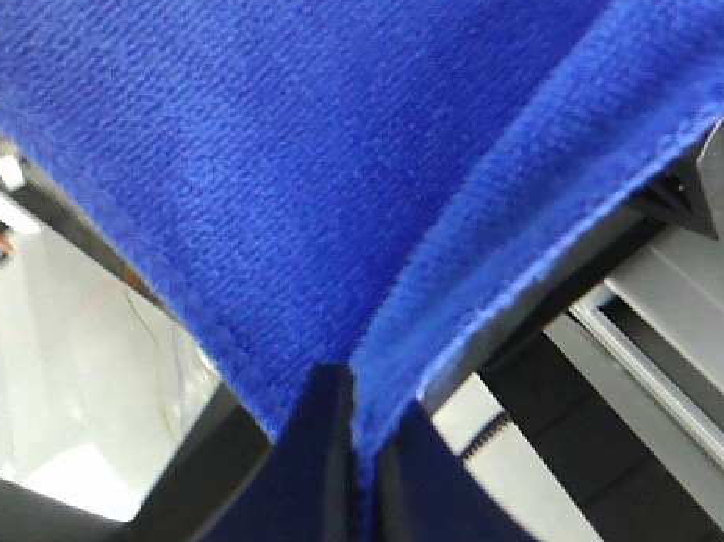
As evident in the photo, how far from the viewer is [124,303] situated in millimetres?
1020

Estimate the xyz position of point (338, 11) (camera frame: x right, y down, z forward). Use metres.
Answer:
(-0.004, -0.050, 0.145)

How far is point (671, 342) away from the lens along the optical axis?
330mm

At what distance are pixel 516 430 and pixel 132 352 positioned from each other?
691 mm

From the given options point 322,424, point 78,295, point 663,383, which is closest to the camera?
point 322,424

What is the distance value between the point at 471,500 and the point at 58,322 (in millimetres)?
864

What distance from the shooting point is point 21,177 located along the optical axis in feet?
3.116

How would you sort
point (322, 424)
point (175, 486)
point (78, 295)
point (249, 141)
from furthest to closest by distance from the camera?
point (78, 295)
point (175, 486)
point (249, 141)
point (322, 424)

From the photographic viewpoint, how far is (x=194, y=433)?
0.948 ft

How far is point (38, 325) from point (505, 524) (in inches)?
33.21

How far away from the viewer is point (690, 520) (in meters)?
0.279

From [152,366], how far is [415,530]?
3.078 feet

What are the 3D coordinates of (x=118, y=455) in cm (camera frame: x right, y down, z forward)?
(-24.7, 18.6, 79.5)

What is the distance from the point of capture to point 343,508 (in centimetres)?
8.1

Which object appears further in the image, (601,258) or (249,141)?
(601,258)

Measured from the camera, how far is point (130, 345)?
960 millimetres

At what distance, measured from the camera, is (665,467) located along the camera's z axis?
0.961 feet

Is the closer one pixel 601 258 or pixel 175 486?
pixel 175 486

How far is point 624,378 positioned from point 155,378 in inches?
27.86

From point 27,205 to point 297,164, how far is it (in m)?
0.926

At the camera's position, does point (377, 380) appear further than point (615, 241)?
No

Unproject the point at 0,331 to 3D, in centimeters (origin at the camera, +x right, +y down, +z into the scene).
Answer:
(-38.8, 6.5, 83.5)

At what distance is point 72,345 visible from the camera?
863 millimetres
